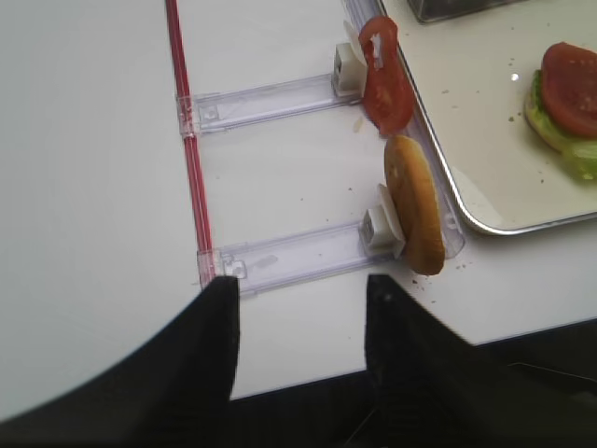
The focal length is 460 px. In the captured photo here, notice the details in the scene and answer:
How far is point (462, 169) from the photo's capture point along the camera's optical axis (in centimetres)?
35.3

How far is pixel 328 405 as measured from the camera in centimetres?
29.0

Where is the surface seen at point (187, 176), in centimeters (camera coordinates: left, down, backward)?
(8.8, -2.0, -36.0)

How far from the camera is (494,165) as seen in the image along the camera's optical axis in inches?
13.91

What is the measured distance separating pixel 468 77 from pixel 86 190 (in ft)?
1.064

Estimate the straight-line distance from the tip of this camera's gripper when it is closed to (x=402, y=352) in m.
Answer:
0.039

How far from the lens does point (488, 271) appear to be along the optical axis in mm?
322

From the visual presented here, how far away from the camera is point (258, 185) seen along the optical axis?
1.166 feet

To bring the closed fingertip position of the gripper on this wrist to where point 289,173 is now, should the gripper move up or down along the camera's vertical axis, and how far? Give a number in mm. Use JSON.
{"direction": "up", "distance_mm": 51}

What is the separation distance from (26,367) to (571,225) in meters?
0.391

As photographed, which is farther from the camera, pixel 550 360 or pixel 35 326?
pixel 35 326

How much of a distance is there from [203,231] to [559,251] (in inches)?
10.05

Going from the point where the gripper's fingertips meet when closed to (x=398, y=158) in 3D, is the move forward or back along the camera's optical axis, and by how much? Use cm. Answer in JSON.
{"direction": "forward", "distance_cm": 15.5}

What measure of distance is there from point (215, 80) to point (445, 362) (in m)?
0.362

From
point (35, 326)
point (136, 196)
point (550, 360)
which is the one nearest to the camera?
point (550, 360)

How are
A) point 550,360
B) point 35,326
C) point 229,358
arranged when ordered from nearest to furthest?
1. point 229,358
2. point 550,360
3. point 35,326

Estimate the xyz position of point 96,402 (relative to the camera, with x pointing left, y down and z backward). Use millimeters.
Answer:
(28, 28, -63)

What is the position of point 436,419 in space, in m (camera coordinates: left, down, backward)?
(-0.020, 0.031, -0.067)

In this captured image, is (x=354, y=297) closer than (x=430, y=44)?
Yes

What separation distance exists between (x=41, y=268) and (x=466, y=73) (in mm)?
368

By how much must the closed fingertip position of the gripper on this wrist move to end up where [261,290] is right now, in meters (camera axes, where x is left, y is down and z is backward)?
(0.028, 0.034, -0.200)

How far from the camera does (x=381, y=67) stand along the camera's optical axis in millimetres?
357

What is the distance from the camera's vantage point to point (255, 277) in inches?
12.81

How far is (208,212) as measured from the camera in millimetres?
347

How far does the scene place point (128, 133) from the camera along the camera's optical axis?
0.379 metres

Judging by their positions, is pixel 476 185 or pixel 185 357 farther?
pixel 476 185

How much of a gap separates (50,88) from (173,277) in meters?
0.211
